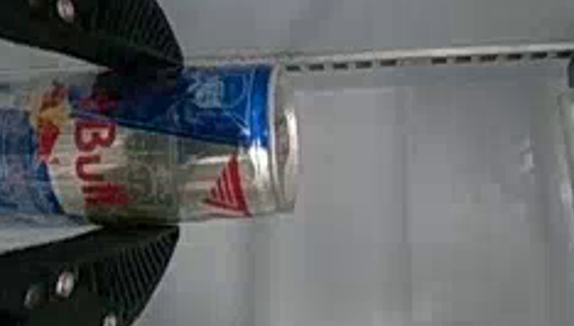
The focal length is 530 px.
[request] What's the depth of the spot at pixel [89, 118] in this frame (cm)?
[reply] approximately 16.6 centimeters
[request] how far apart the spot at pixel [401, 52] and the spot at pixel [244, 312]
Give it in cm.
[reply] approximately 17.8 centimeters
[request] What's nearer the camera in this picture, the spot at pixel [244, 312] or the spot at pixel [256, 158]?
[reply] the spot at pixel [256, 158]
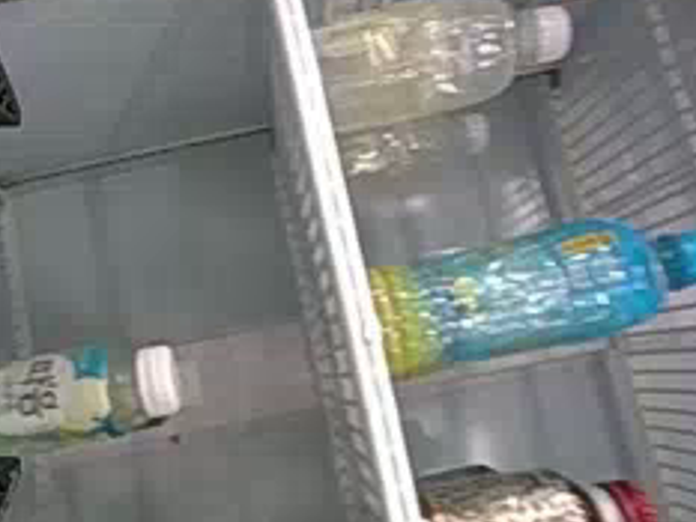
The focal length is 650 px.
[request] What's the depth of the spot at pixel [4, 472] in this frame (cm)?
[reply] approximately 15.5 centimeters
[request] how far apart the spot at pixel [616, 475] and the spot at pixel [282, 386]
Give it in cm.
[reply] approximately 33.0 centimeters
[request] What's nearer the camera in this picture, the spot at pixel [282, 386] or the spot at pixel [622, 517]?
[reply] the spot at pixel [622, 517]
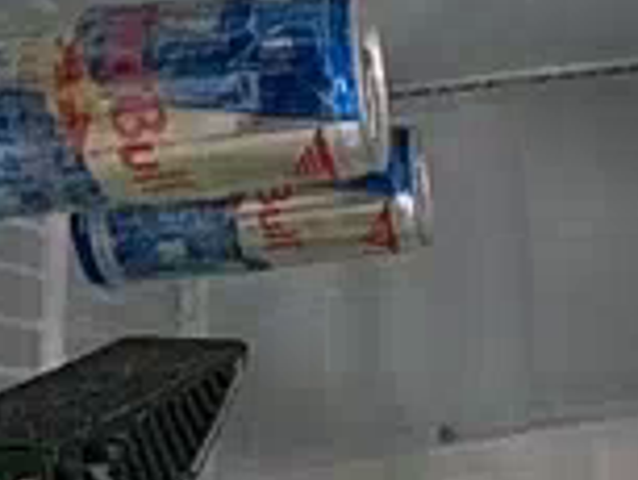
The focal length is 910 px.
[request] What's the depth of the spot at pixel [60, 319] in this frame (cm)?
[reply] approximately 36.3 centimeters
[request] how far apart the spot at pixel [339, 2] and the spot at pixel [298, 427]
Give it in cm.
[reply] approximately 33.5 centimeters
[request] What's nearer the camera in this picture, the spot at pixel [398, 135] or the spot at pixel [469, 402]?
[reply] the spot at pixel [398, 135]
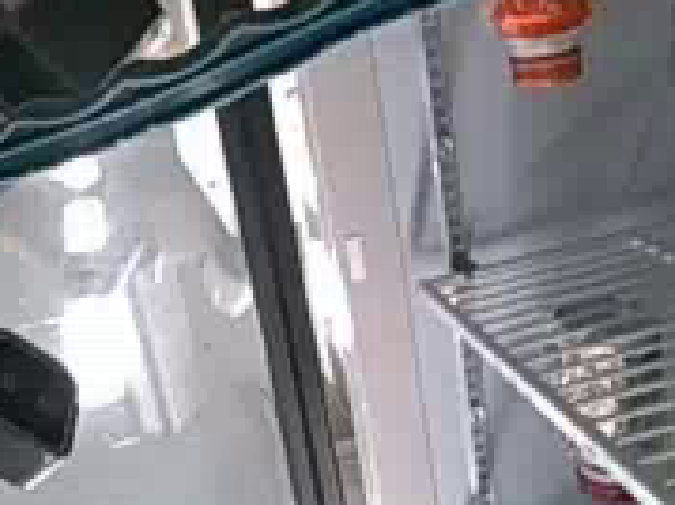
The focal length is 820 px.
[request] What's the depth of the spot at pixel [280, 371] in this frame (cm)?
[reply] approximately 67.8 centimeters
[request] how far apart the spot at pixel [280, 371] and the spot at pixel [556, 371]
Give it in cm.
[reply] approximately 21.6 centimeters
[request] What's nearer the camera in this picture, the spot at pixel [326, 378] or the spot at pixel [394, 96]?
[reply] the spot at pixel [394, 96]
